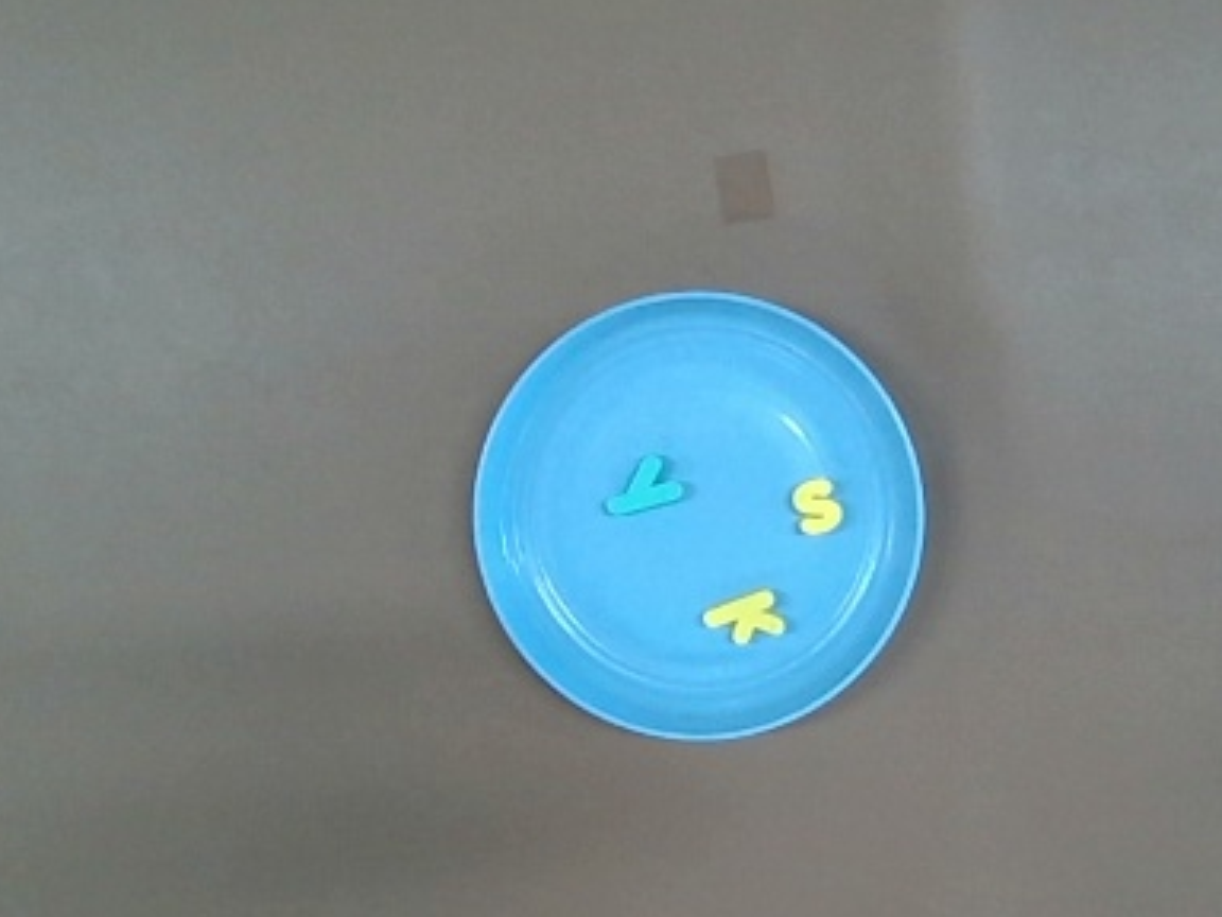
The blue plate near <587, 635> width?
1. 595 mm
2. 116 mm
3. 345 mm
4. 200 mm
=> 4. 200 mm
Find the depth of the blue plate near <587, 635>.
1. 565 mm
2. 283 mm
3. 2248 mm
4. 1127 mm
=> 1. 565 mm
